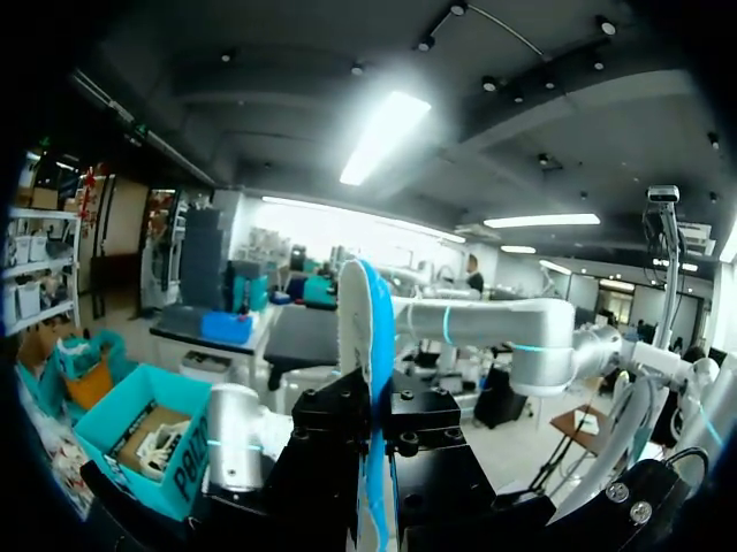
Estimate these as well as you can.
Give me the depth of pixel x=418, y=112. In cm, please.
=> around 144 centimeters
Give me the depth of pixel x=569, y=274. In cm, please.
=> around 448 centimeters
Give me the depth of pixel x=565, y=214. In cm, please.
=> around 254 centimeters
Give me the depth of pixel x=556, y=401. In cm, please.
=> around 220 centimeters
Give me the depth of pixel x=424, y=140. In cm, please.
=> around 258 centimeters
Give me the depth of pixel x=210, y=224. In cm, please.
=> around 138 centimeters
